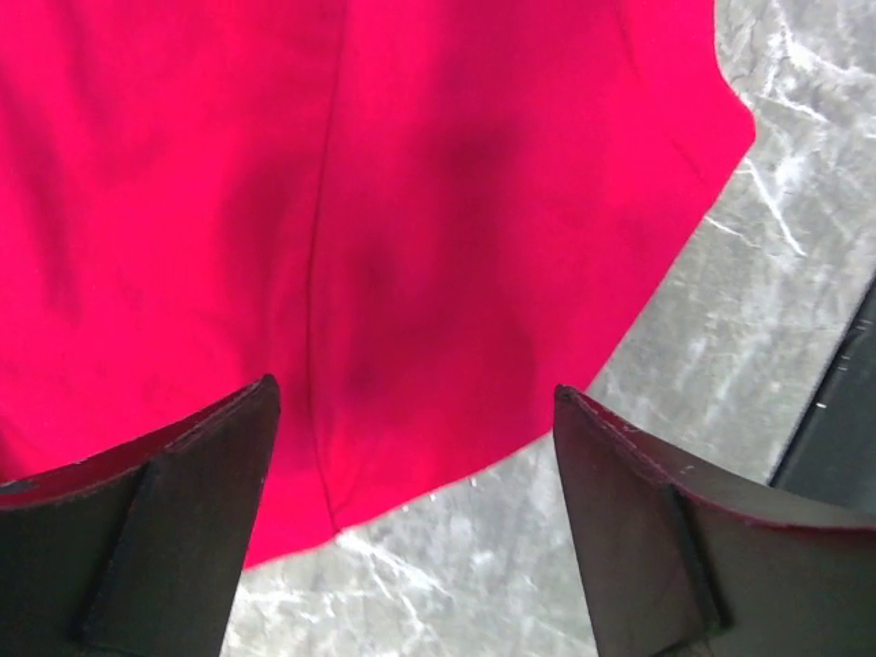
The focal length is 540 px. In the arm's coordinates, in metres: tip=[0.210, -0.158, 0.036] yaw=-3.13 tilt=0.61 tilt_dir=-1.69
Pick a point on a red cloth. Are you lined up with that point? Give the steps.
Red cloth: at (415, 208)
Where the gripper would land if lowered straight down: (411, 362)
Error right in the picture ≈ 0.002 m
Error up in the picture ≈ 0.049 m
Picture right, in the arm's axes = (cos(yaw), sin(yaw)) = (cos(-3.13), sin(-3.13)) = (-1.000, -0.012)
Picture up, in the arm's axes = (-sin(yaw), cos(yaw)) = (0.012, -1.000)
Move = error right × picture right + error up × picture up = 0.002 × (-1.000, -0.012) + 0.049 × (0.012, -1.000) = (-0.001, -0.049) m
New position = tip + move = (0.210, -0.158) + (-0.001, -0.049) = (0.209, -0.207) m
Distance to move = √((-0.001)² + (-0.049)²) = 0.049 m
Lined up (within 0.02 m)? 0.049 ≥ 0.02, so no
